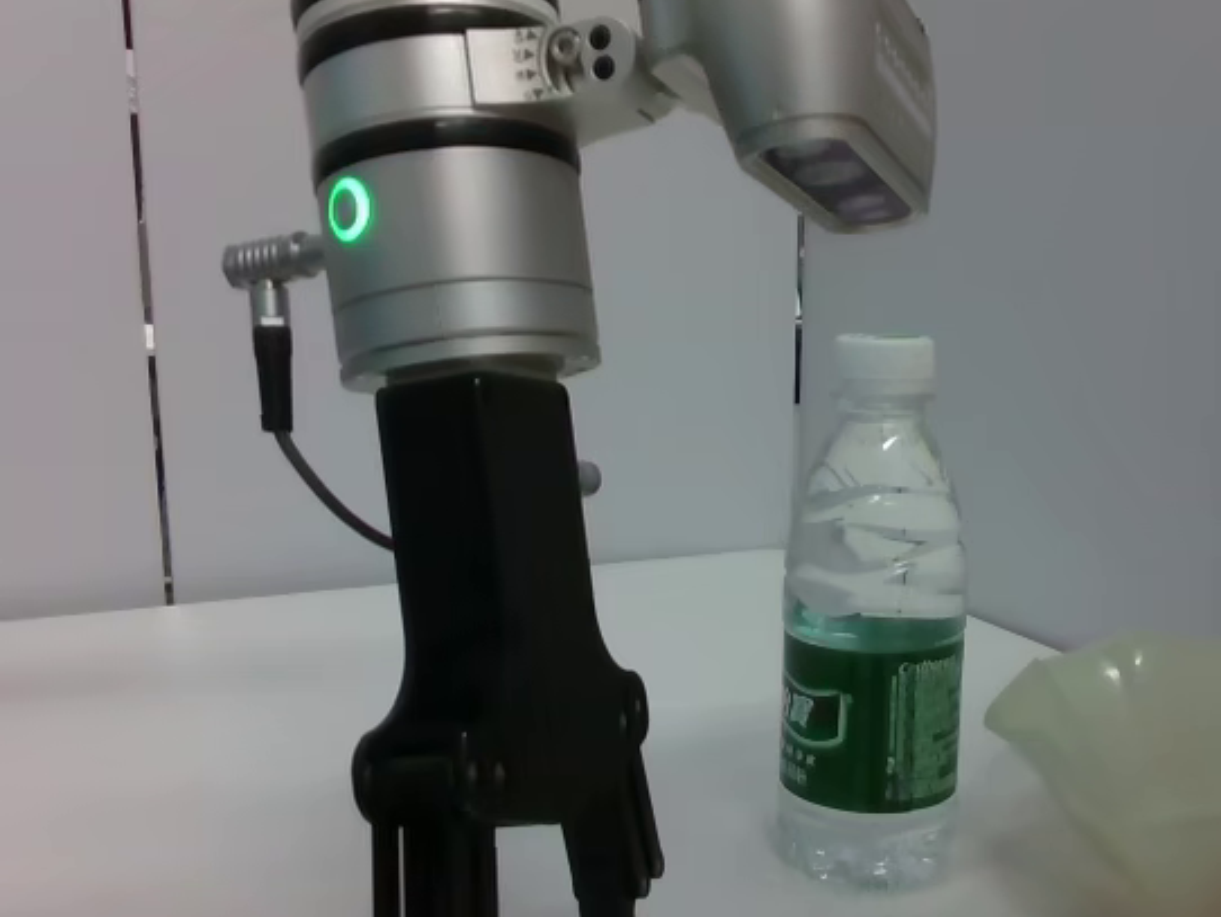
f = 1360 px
<question>Figure out the length of the bottle at (872, 557).</question>
<answer>Approx. 0.18 m.</answer>
<question>Before I do anything, I need to know how wide the bottle at (872, 557) is.</question>
<answer>Approx. 0.06 m.</answer>
<question>For this image, determine the depth of the bottle at (872, 557).</question>
<answer>Approx. 0.42 m.</answer>
